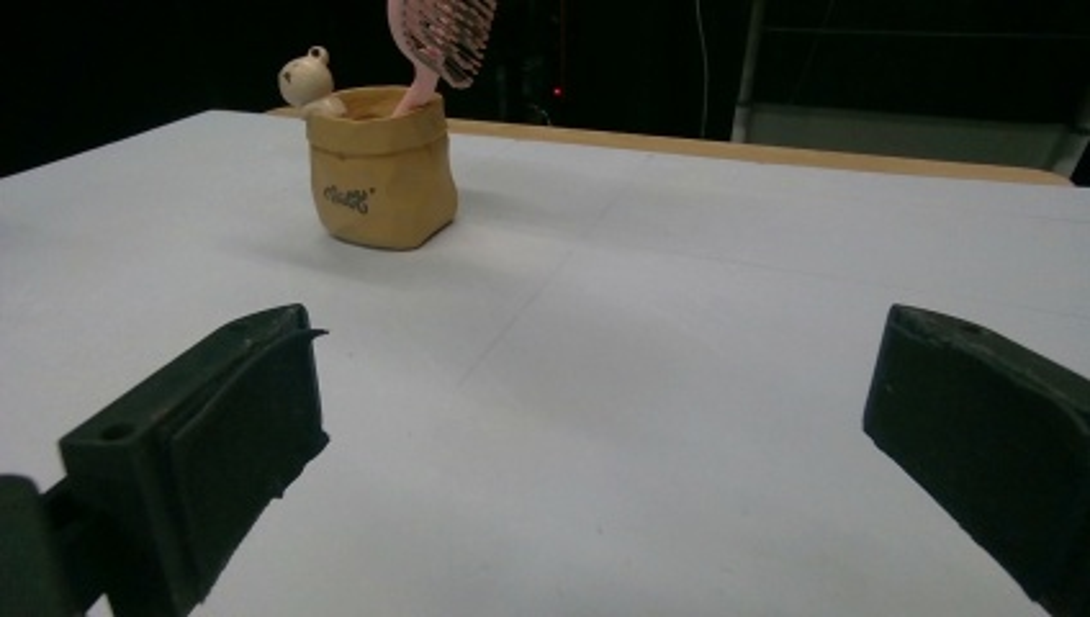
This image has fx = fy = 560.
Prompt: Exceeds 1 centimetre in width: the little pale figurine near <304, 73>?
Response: yep

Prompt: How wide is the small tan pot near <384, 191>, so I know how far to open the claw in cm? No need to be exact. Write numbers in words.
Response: eight centimetres

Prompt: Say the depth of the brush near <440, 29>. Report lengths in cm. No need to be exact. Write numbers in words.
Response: twenty-seven centimetres

